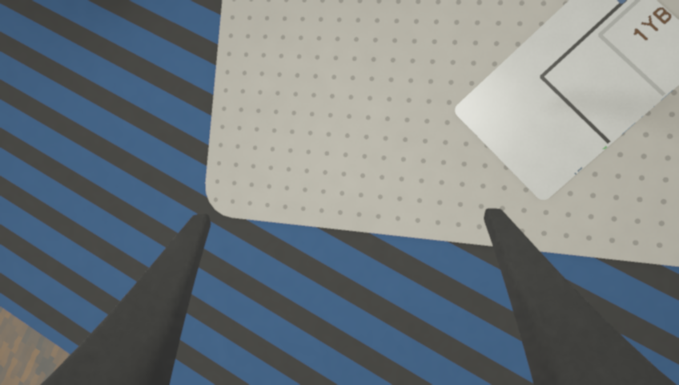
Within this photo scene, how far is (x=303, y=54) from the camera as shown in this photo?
230 mm

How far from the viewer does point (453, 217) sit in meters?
0.215

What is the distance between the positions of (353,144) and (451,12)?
71mm

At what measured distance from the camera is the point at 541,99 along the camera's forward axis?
0.680 ft

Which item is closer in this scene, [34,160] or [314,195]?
[314,195]

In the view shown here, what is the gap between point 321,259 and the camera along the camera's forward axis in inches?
8.95

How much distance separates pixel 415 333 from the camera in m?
0.218

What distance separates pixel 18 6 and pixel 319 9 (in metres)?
0.164

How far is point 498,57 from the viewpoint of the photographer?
212 millimetres

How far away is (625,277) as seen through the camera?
7.94 inches

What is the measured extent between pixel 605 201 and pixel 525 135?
0.041m

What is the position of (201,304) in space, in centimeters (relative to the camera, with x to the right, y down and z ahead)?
(-6.6, 5.3, 23.9)

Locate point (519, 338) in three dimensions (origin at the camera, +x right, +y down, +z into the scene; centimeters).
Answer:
(7.5, 6.1, 21.0)

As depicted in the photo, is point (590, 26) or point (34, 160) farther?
point (34, 160)

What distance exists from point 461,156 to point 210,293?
132mm

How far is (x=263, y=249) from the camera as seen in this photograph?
0.233 meters

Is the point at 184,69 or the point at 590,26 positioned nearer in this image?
the point at 590,26
